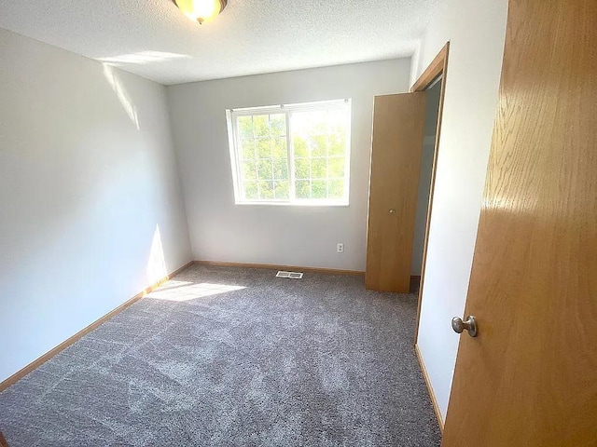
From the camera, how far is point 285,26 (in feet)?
5.46

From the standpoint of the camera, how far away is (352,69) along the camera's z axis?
243 centimetres

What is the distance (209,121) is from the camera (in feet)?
9.39

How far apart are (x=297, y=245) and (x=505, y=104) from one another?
2.55m

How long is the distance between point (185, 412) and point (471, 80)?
2.24 meters

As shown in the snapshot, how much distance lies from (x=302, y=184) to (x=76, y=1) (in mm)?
2174

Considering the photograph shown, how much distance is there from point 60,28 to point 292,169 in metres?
2.06

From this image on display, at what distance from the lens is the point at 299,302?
8.11 feet

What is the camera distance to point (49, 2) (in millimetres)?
1319

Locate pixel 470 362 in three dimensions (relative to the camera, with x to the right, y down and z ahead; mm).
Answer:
(549, 445, 779)

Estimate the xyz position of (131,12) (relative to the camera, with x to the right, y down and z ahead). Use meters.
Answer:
(-0.99, -1.25, 1.44)

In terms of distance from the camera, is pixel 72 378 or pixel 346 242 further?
pixel 346 242

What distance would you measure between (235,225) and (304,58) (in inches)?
78.9

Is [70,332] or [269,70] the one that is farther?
[269,70]

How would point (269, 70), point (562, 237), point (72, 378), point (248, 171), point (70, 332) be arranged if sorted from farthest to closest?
point (248, 171)
point (269, 70)
point (70, 332)
point (72, 378)
point (562, 237)

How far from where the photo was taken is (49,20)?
58.1 inches

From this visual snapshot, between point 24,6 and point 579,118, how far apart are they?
242 cm

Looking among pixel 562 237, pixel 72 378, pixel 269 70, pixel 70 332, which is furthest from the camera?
pixel 269 70

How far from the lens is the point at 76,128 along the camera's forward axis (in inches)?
77.9

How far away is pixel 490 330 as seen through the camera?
0.67 metres

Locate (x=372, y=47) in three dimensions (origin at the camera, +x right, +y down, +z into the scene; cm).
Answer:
(63, -148, 206)

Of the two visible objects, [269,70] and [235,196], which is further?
[235,196]

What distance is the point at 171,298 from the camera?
8.63 feet
